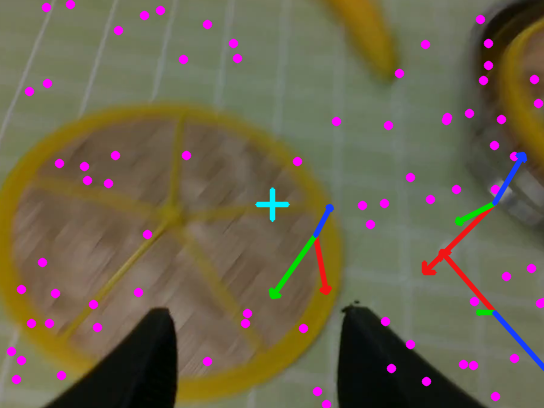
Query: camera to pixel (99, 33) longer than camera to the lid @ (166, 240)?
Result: yes
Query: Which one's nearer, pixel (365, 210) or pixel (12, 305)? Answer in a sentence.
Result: Between pixel (12, 305) and pixel (365, 210), the nearer to the camera turns out to be pixel (12, 305).
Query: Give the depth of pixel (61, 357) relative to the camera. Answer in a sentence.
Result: Looking through the camera, pixel (61, 357) is about 27.9 cm away.
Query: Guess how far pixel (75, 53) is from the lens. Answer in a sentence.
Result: The camera's distance to pixel (75, 53) comes out to 38.4 cm.
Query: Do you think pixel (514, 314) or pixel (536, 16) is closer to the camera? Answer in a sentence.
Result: Of pixel (536, 16) and pixel (514, 314), the one nearer the lens is pixel (514, 314).
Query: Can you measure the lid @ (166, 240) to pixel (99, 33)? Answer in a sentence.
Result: Pixel (99, 33) lies at a distance from the lid @ (166, 240) of about 17.6 cm.
